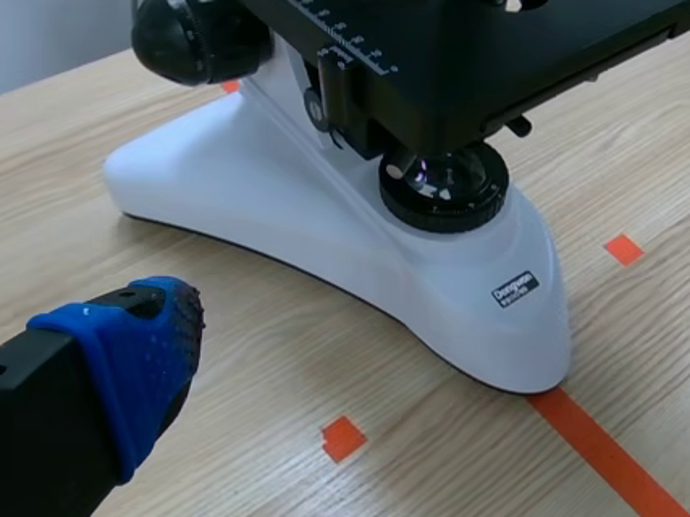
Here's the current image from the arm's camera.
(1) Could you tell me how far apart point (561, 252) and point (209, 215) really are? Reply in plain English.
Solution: Around 21.4 centimetres.
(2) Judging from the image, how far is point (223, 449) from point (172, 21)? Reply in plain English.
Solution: approx 20.6 centimetres
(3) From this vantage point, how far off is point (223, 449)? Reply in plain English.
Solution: That's 31.8 centimetres.
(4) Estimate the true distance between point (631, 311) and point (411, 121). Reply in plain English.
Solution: About 23.3 centimetres apart.
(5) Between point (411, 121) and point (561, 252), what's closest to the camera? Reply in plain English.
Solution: Point (411, 121) is in front.
